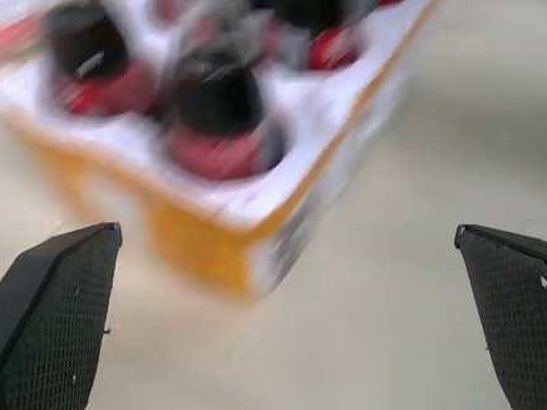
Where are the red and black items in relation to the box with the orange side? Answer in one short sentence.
The red and black items are in the box.
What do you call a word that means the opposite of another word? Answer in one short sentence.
A word that means the opposite of another is called an antonym.
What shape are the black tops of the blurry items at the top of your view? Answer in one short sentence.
The black tops look roughly cylindrical.
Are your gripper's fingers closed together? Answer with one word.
No
the spot at 212,172 vs the spot at 119,240, which is further away
spot at 212,172
